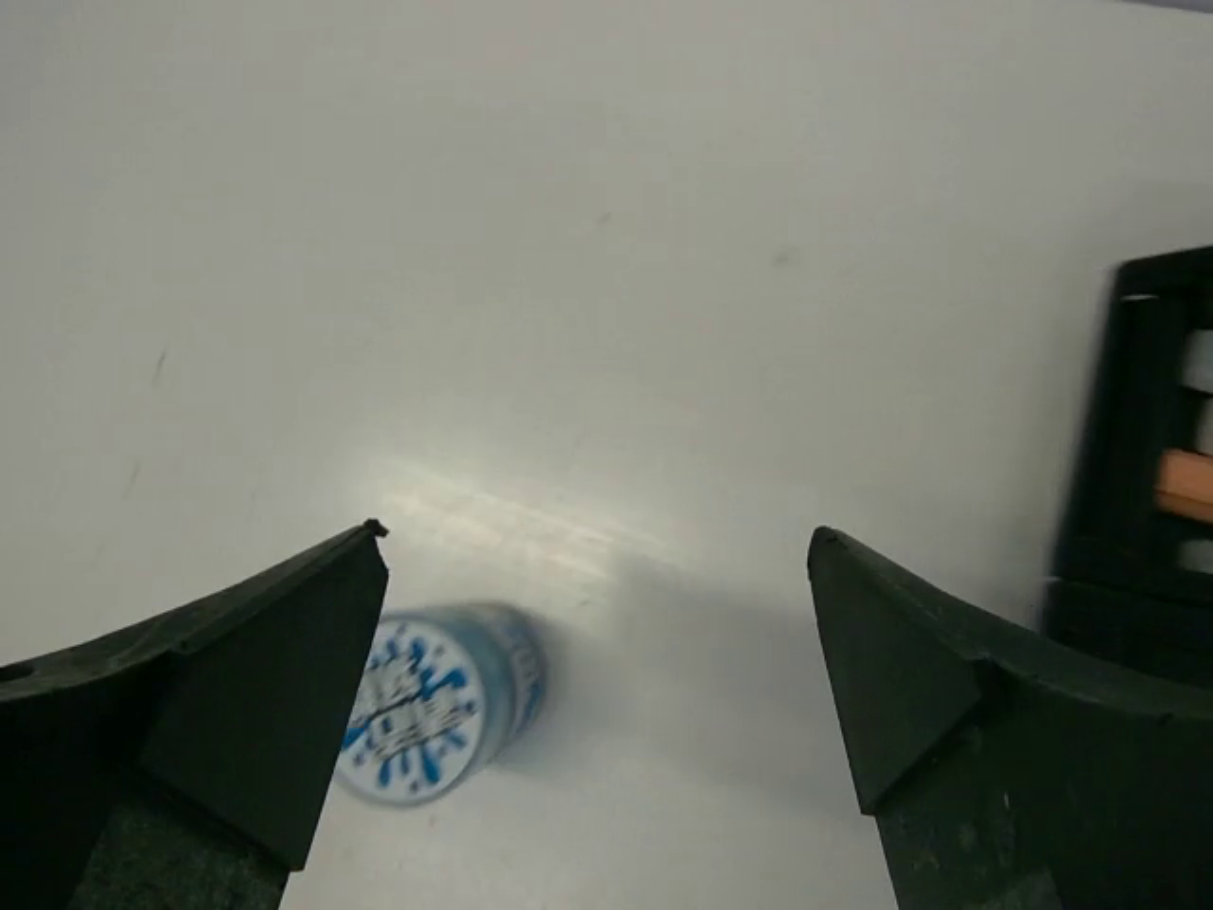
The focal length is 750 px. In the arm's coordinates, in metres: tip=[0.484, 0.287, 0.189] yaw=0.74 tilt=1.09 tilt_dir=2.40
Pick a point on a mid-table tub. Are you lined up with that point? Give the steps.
Mid-table tub: pixel (440, 698)
Going straight down, the gripper lands at: (681, 576)
Offset right in the picture ~ -0.073 m
Offset up in the picture ~ -0.042 m
Picture right, in the arm's axes = (cos(yaw), sin(yaw)) = (cos(0.74), sin(0.74)) = (0.738, 0.674)
Picture up, in the arm's axes = (-sin(yaw), cos(yaw)) = (-0.674, 0.738)
Move = offset right * picture right + offset up * picture up = -0.073 * (0.738, 0.674) + (-0.042) * (-0.674, 0.738) = (-0.026, -0.080) m
Goal = tip + move = (0.484, 0.287) + (-0.026, -0.080) = (0.458, 0.207) m
Length of the move = sqrt((-0.026)**2 + (-0.080)**2) = 0.084 m
Lined up (within 0.02 m)? 0.084 >= 0.02, so no
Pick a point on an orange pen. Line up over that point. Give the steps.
Orange pen: pixel (1185, 482)
Going straight down, the gripper lands at: (681, 576)
Offset right in the picture ~ 0.181 m
Offset up in the picture ~ 0.030 m
Picture right, in the arm's axes = (cos(yaw), sin(yaw)) = (cos(0.74), sin(0.74)) = (0.738, 0.674)
Picture up, in the arm's axes = (-sin(yaw), cos(yaw)) = (-0.674, 0.738)
Move = offset right * picture right + offset up * picture up = 0.181 * (0.738, 0.674) + 0.030 * (-0.674, 0.738) = (0.113, 0.144) m
Goal = tip + move = (0.484, 0.287) + (0.113, 0.144) = (0.597, 0.431) m
Length of the move = sqrt(0.113**2 + 0.144**2) = 0.183 m
Lined up to begin with (within 0.02 m)? 0.183 >= 0.02, so no
